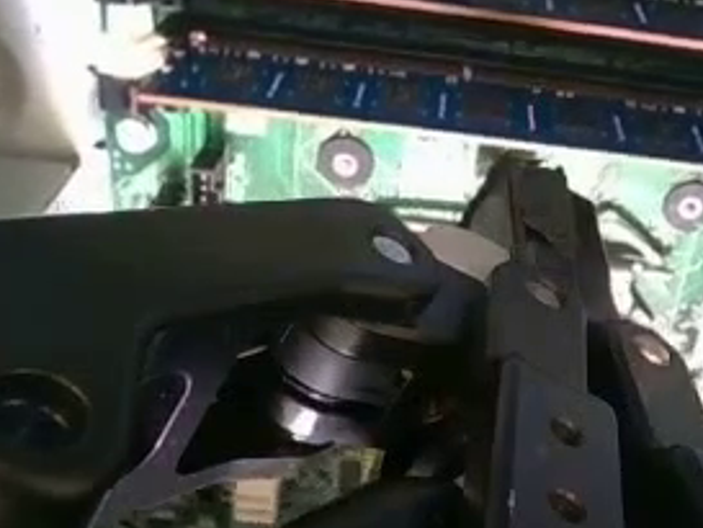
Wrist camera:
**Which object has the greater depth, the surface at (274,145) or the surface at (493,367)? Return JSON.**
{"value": "surface at (274,145)"}

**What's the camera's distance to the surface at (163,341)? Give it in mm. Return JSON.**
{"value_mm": 88}

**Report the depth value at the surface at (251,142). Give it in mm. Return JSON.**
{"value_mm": 220}

